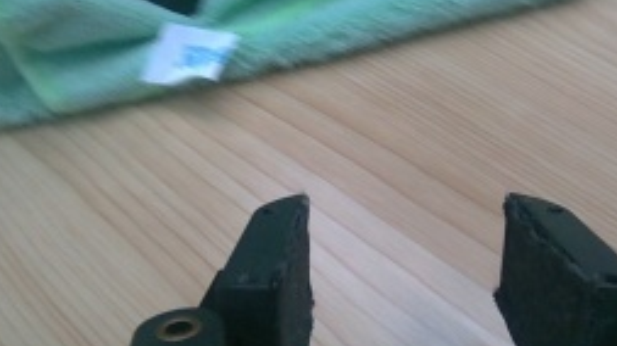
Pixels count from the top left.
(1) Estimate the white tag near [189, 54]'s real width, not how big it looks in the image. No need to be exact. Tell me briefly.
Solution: roughly 20 mm
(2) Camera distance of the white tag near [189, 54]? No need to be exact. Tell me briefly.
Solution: About 184 mm from the camera.
